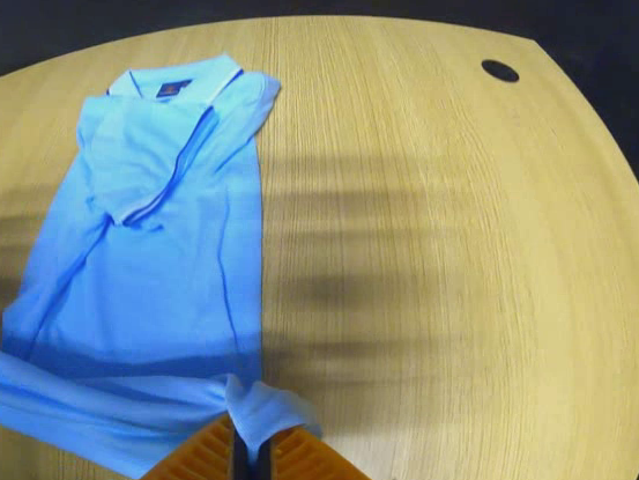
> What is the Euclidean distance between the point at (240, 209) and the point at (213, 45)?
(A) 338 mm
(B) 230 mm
A
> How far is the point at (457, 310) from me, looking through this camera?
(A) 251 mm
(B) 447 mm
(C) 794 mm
A
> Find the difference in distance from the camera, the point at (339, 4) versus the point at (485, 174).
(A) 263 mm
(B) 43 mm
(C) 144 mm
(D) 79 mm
C
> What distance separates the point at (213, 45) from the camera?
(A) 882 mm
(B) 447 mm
B
